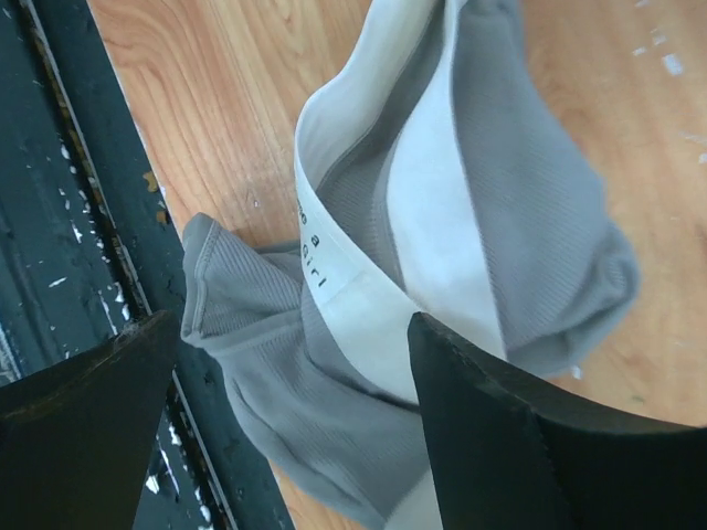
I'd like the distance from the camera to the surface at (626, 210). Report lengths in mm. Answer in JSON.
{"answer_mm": 196}
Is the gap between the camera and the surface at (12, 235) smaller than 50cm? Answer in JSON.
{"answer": true}
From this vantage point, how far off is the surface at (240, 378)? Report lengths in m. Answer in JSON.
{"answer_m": 0.178}
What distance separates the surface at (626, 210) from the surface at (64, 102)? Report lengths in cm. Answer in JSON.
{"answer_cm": 24.7}
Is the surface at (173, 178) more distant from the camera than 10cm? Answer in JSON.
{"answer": true}
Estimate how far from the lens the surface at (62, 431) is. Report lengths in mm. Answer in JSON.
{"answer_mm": 77}
